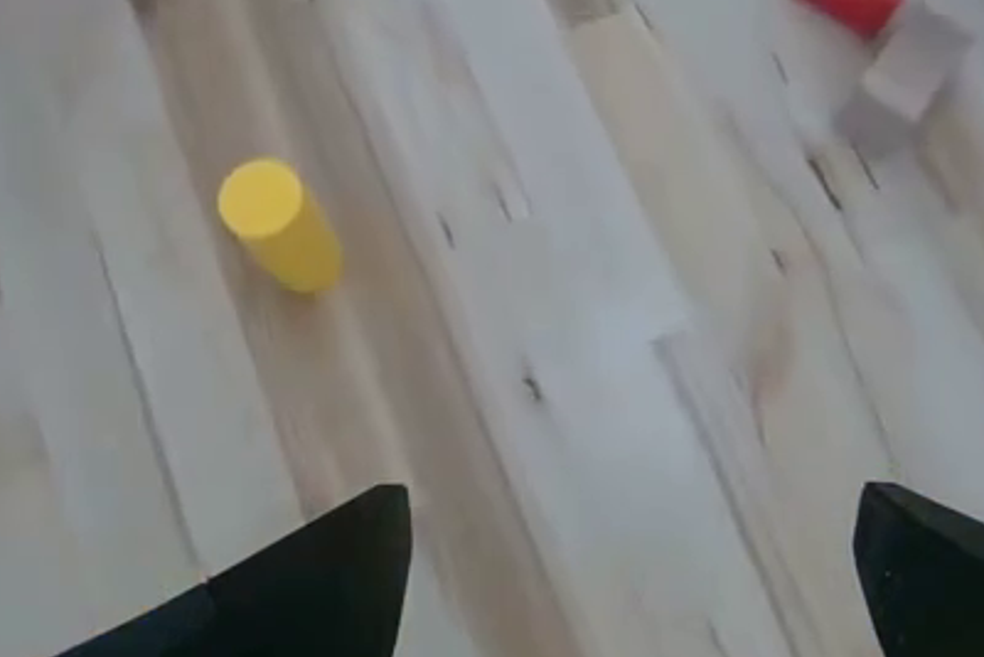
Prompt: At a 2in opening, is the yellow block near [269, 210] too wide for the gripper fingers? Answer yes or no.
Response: no

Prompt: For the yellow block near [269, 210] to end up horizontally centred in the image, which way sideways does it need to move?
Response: right

